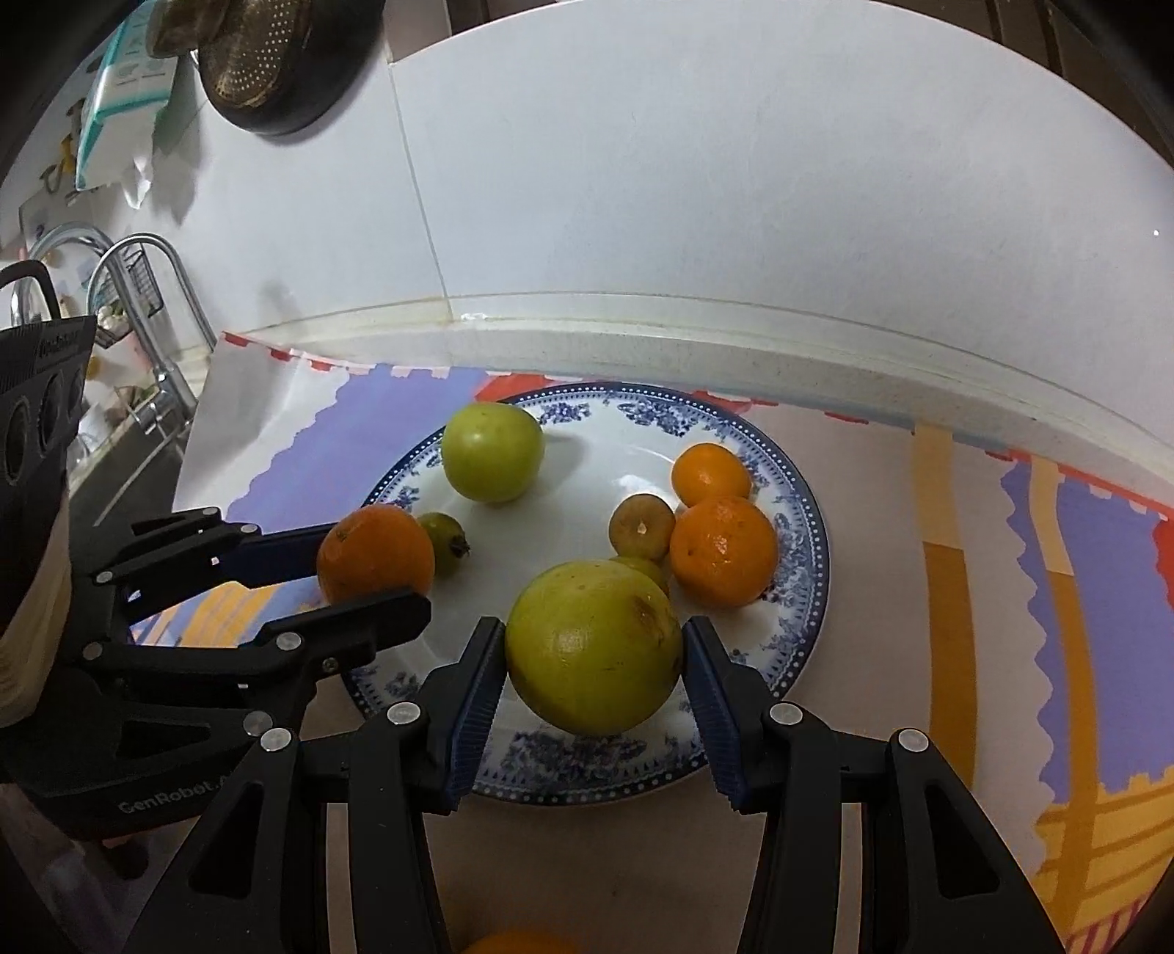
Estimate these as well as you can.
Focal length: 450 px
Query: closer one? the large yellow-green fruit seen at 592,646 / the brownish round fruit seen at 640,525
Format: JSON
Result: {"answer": "large yellow-green fruit"}
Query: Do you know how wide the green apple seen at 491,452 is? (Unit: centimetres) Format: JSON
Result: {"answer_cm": 5.0}
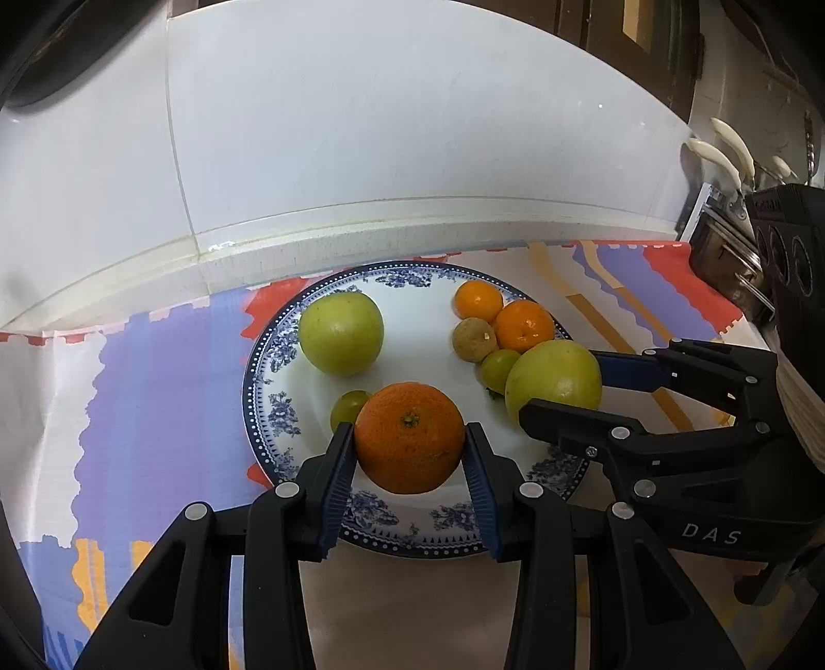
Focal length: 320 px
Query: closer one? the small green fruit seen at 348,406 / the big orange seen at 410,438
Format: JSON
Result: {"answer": "big orange"}
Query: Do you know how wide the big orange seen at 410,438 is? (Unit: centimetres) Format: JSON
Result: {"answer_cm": 3.9}
